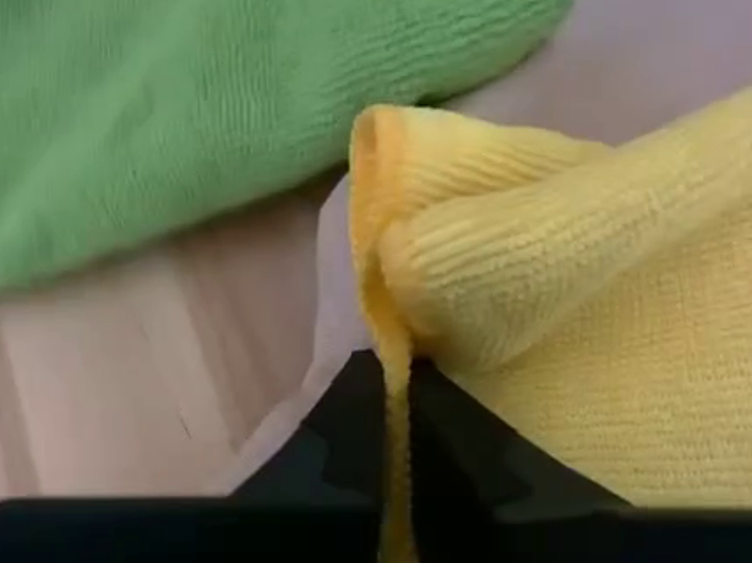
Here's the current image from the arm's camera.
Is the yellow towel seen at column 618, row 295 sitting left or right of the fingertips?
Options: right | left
right

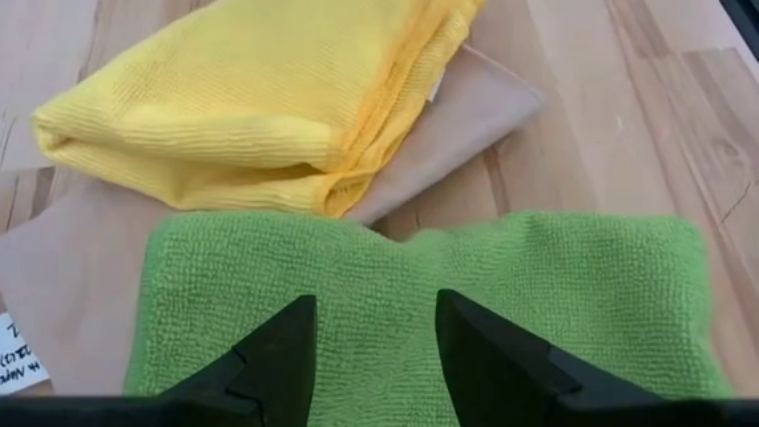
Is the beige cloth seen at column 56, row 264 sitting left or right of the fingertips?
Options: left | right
left

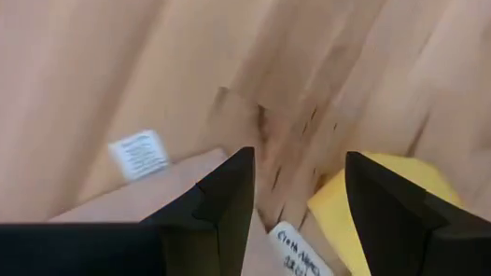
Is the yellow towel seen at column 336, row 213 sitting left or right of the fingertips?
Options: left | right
right

